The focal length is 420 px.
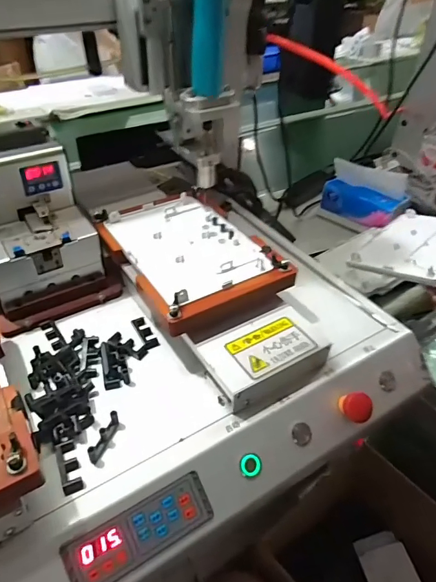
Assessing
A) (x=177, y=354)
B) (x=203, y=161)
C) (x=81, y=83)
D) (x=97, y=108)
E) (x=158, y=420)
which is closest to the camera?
(x=158, y=420)

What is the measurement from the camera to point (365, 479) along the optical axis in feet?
2.16

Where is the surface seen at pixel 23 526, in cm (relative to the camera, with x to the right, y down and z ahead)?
(-14.5, 17.6, 30.7)

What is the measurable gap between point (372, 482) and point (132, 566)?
0.46 meters

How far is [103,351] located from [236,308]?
0.476 ft

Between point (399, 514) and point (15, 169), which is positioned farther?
point (399, 514)

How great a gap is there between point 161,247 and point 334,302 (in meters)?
0.22

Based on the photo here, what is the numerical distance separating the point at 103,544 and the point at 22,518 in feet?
0.21

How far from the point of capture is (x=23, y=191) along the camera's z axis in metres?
0.47

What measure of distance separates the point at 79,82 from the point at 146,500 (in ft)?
5.50

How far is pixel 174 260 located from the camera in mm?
465

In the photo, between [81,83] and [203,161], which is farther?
[81,83]

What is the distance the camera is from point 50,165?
18.78 inches

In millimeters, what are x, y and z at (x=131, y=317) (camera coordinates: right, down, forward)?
(-102, 31, 485)

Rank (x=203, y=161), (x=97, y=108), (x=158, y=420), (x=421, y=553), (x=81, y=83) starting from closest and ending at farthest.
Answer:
(x=158, y=420), (x=203, y=161), (x=421, y=553), (x=97, y=108), (x=81, y=83)

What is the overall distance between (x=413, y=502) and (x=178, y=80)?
0.63 meters

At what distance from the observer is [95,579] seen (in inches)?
12.11

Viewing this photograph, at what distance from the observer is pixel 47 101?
1.50m

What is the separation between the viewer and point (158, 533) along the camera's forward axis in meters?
0.33

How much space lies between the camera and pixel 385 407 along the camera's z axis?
1.475 ft

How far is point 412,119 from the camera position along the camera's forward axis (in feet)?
3.38

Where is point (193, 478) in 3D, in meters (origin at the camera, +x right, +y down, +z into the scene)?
(-0.021, 0.159, 0.354)

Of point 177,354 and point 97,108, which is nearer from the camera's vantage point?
point 177,354
